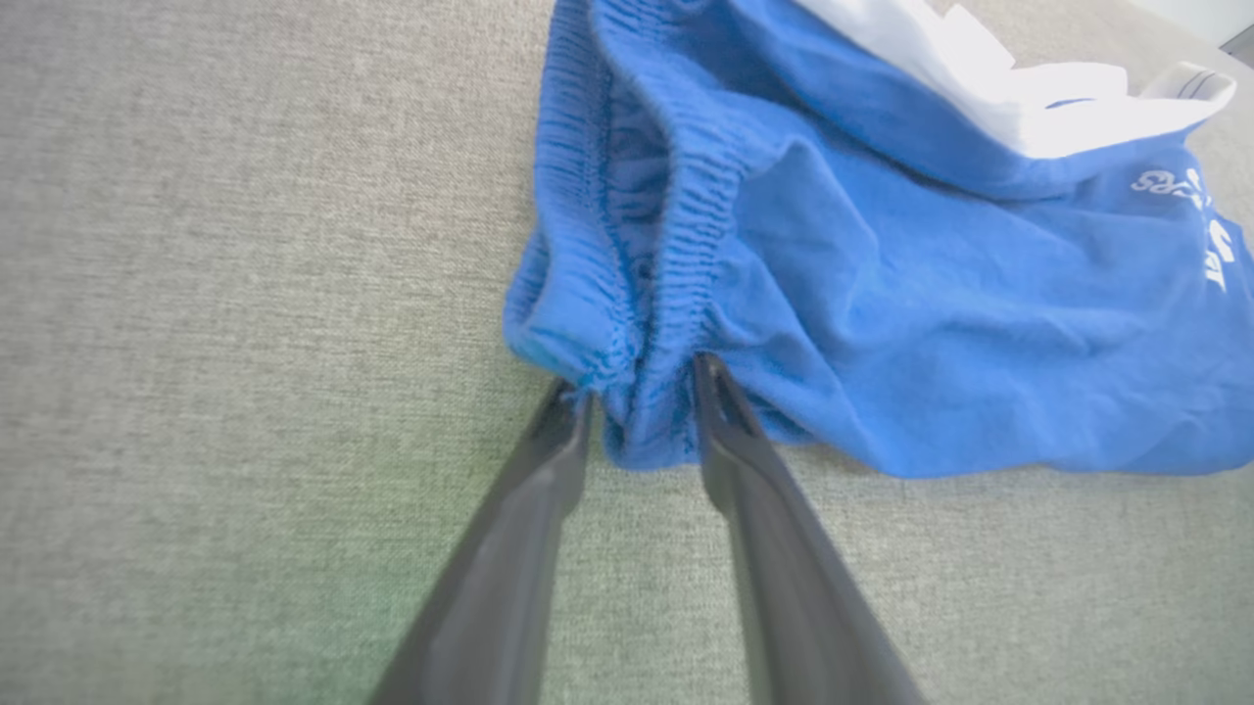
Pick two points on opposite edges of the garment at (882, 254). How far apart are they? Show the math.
Physical span ~ 10.7 cm
Edge pixels: (876, 467), (888, 63)
Span in the image = sqrt((888 - 876)**2 + (467 - 63)**2) = 404 px
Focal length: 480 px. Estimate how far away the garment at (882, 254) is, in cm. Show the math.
Depth = focal length * physical span / span in the image = 480 * 10.7 / 404 = 12.7 cm
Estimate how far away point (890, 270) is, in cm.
13.1
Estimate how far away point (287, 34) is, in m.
0.126
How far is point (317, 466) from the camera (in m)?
0.102
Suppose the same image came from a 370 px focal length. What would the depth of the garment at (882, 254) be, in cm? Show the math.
Depth = focal length * physical span / span in the image = 370 * 10.7 / 404 = 9.8 cm
